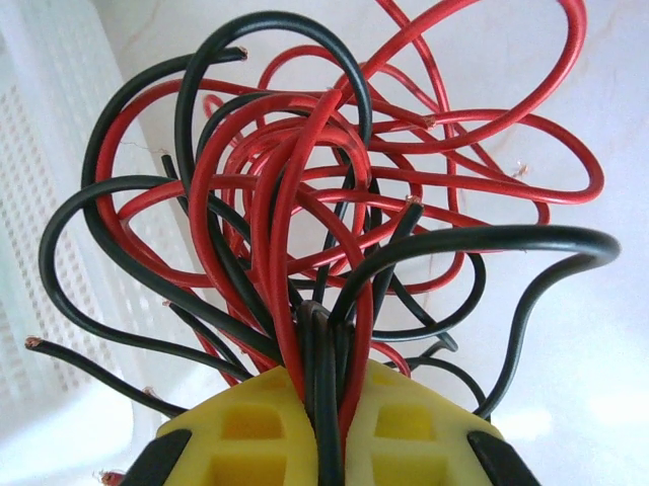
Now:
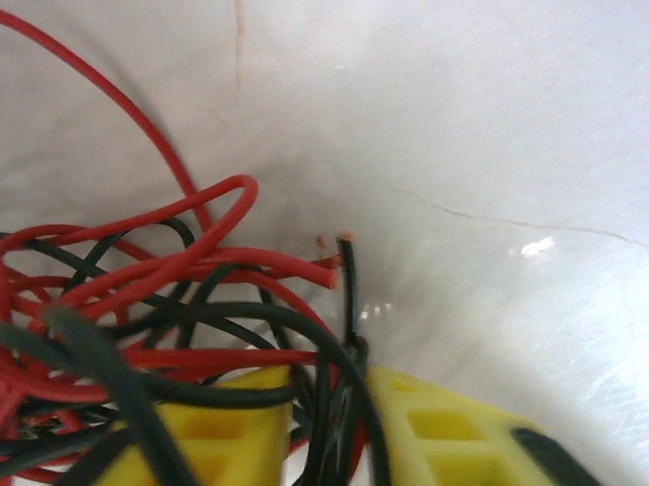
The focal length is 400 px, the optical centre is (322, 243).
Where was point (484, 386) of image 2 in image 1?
out of view
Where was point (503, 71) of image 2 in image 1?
[546, 358]
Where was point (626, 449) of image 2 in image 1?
out of view
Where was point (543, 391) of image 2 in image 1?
out of view
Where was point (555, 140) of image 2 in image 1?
[573, 393]
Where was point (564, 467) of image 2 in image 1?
on the gripper
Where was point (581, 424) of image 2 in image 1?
out of view
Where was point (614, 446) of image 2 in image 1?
out of view
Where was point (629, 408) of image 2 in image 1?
out of view
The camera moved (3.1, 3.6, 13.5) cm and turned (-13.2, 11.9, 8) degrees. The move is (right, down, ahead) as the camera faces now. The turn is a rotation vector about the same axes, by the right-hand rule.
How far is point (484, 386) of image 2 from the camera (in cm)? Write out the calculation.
Same point in image 1: out of view, so can't triangulate
Depth by eye ≈ 12.1 cm
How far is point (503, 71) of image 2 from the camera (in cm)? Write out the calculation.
Same point in image 1: (546, 358)
Lens distortion: small
Without the rotation = (546, 358) rotated by (13.2, -11.9, -8) degrees = (448, 234)
Disparity in y = 234 − 71 = 163 px
Pixels from centre = 234 − 243 = -9 px
Depth = (focal length × move down − pixels from centre × move ahead) / disparity = (400 × 3.6 − (-9) × 13.5) / 163 = (1440 − (-121.5)) / 163 = 1561.5 / 163 = 9.6 cm
